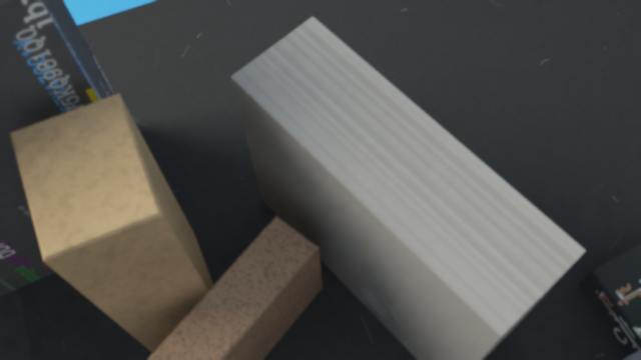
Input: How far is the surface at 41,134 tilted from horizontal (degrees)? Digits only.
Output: 0
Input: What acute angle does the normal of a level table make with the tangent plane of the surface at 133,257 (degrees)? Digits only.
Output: 0
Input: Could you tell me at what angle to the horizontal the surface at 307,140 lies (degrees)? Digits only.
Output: 0
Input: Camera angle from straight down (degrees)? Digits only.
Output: 26
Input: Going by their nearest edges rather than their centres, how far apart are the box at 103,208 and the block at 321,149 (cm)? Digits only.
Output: 3.4
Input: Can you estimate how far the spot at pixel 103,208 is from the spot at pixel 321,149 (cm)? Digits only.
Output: 6.7
